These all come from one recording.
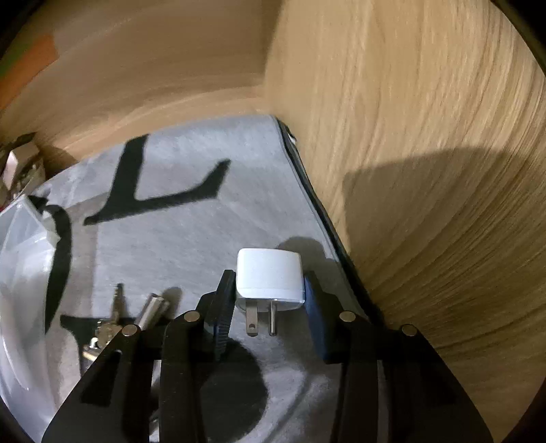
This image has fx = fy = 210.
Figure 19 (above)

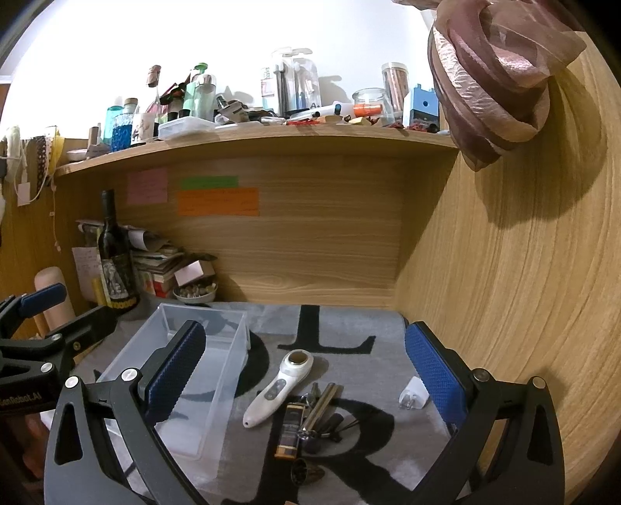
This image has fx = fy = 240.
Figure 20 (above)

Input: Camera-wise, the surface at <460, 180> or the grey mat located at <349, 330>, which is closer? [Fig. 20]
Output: The surface at <460, 180>, by the look of it.
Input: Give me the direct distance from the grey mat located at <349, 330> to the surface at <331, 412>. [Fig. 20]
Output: I get 0.193m.
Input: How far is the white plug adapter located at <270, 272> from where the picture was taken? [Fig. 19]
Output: I'd estimate 0.104m.
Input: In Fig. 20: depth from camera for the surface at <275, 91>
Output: Roughly 0.384m from the viewpoint.
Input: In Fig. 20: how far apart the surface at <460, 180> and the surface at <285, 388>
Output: The distance is about 0.362m.
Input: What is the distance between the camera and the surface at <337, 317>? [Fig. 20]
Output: I'd estimate 0.473m.
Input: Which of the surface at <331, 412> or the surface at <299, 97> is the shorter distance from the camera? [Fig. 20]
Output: The surface at <331, 412> is nearer.
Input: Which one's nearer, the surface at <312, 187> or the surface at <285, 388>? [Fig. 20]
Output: Going with the surface at <285, 388>.
